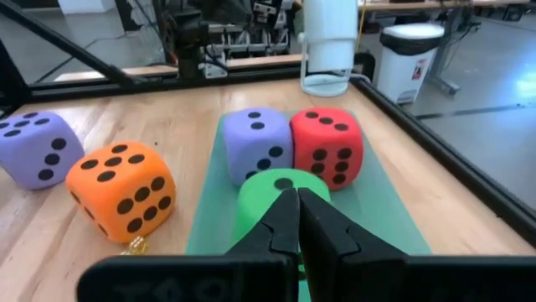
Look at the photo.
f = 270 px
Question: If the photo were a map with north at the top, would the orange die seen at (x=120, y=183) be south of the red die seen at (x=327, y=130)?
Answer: yes

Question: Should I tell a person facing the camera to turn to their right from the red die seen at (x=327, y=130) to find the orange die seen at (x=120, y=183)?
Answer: yes

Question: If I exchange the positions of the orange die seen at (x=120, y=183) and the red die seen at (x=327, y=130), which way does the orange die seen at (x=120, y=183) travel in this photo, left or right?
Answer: right

